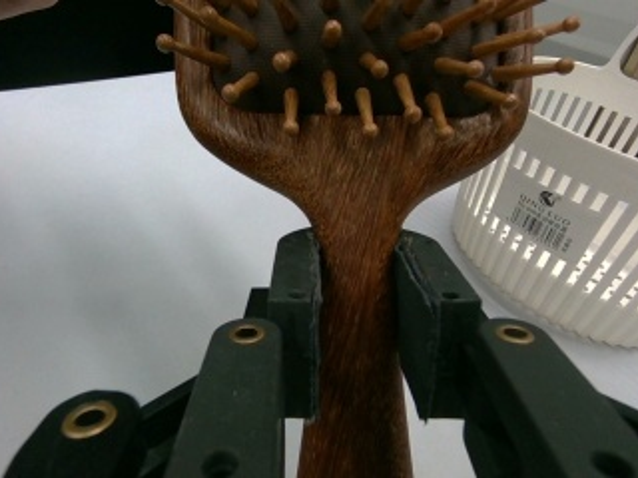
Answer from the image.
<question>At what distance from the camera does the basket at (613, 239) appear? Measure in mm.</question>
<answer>188</answer>
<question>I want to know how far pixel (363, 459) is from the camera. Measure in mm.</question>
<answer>85</answer>
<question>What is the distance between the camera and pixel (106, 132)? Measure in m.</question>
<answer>0.349</answer>
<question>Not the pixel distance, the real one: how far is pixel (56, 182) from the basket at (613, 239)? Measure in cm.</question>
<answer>32.3</answer>
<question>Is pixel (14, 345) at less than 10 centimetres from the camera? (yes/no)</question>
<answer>no</answer>
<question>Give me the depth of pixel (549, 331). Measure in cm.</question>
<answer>23.0</answer>
